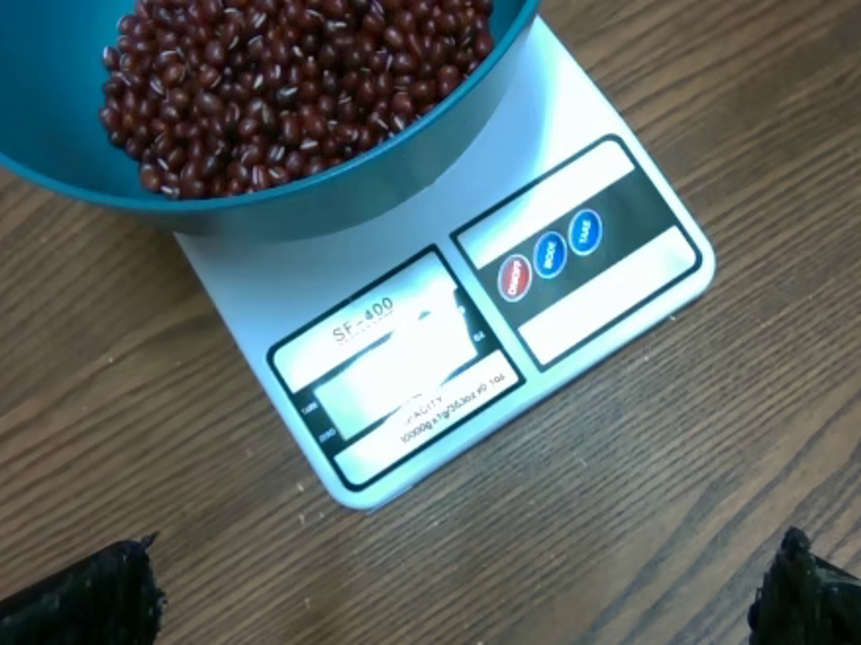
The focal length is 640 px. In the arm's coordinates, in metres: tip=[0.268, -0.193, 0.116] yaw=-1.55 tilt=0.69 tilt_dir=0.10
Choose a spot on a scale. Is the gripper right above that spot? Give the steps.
Scale: at (416, 322)
Where the gripper would land: (489, 540)
Gap right in the picture: about -0.025 m
Gap up in the picture: about 0.070 m
Picture right, in the arm's axes = (cos(yaw), sin(yaw)) = (cos(-1.55), sin(-1.55)) = (0.021, -1.000)
Picture up, in the arm's axes = (-sin(yaw), cos(yaw)) = (1.000, 0.021)
Move = gap right * picture right + gap up * picture up = -0.025 * (0.021, -1.000) + 0.070 * (1.000, 0.021) = (0.069, 0.026) m
Goal = tip + move = (0.268, -0.193) + (0.069, 0.026) = (0.337, -0.167) m
Distance to move = sqrt(0.069^2 + 0.026^2) = 0.074 m
Lined up (within 0.02 m)? 0.074 >= 0.02, so no
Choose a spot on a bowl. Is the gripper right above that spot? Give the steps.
Bowl: at (2, 57)
Where the gripper would land: (489, 540)
Gap right in the picture: about -0.132 m
Gap up in the picture: about 0.129 m
Picture right, in the arm's axes = (cos(yaw), sin(yaw)) = (cos(-1.55), sin(-1.55)) = (0.021, -1.000)
Picture up, in the arm's axes = (-sin(yaw), cos(yaw)) = (1.000, 0.021)
Move = gap right * picture right + gap up * picture up = -0.132 * (0.021, -1.000) + 0.129 * (1.000, 0.021) = (0.126, 0.135) m
Goal = tip + move = (0.268, -0.193) + (0.126, 0.135) = (0.394, -0.058) m
Distance to move = sqrt(0.126^2 + 0.135^2) = 0.185 m
Lined up (within 0.02 m)? 0.185 >= 0.02, so no
